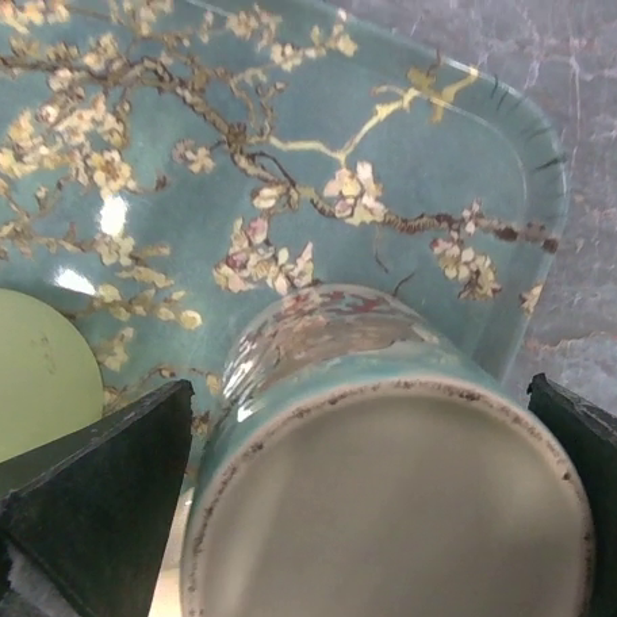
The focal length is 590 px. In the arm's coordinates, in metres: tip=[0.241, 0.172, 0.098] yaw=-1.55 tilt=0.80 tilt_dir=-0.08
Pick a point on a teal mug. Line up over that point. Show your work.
Teal mug: pixel (390, 541)
Where the gripper would land: (359, 392)
Gap right in the picture: about 0.000 m
Gap up in the picture: about -0.015 m
Picture right, in the arm's axes = (cos(yaw), sin(yaw)) = (cos(-1.55), sin(-1.55)) = (0.021, -1.000)
Picture up, in the arm's axes = (-sin(yaw), cos(yaw)) = (1.000, 0.021)
Move = gap right * picture right + gap up * picture up = 0.000 * (0.021, -1.000) + (-0.015) * (1.000, 0.021) = (-0.015, 0.000) m
New position = tip + move = (0.241, 0.172) + (-0.015, 0.000) = (0.226, 0.172) m
Length of the move = sqrt((-0.015)^2 + 0.000^2) = 0.015 m
Lined up already (within 0.02 m)? 0.015 < 0.02, so yes
